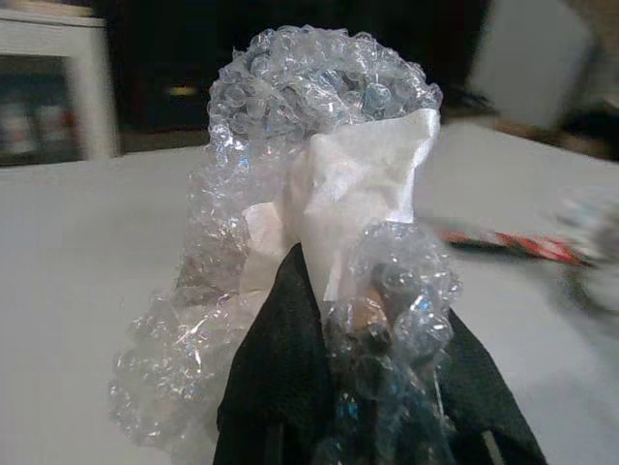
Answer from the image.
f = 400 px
The point at (354, 45) closer than 6 centimeters to the lens? Return a boolean.
False

Camera-to-point at (413, 148) range?
About 8.7 centimeters.

Give me the range from the camera to the point at (571, 287).
About 39.4 centimeters.

If you measured straight from the point at (413, 148) to the point at (571, 287) with a ruler, what would you get?
About 39.8 centimeters.

Is the point at (233, 95) less than 30 centimeters out from the lens? Return a boolean.
True

distance from camera to the point at (373, 53)?
About 11.6 centimeters.

